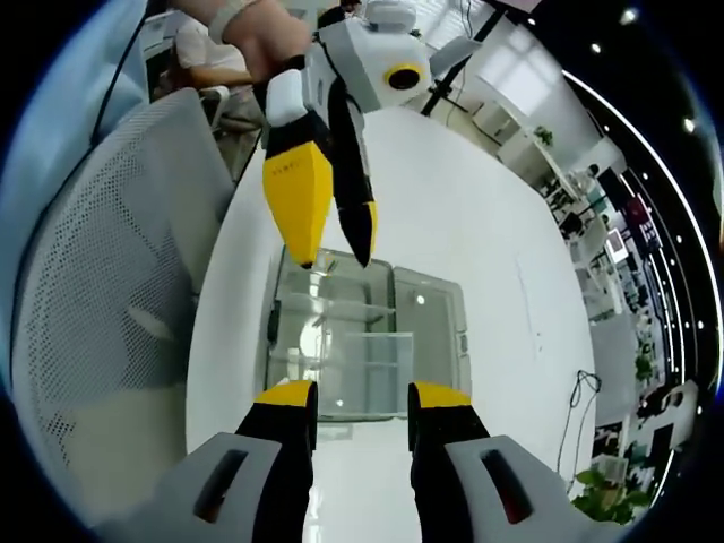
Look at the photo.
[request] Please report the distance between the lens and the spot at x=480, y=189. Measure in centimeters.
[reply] approximately 55.3 cm
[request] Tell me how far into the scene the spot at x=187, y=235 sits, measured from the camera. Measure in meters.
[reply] approximately 0.217 m
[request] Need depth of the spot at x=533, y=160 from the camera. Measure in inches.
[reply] approximately 105.0 in
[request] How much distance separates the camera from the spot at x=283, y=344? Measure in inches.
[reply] approximately 8.8 in
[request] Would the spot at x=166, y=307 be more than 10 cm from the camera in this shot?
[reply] yes
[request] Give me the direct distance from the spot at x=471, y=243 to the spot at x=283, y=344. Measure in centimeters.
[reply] approximately 37.0 cm
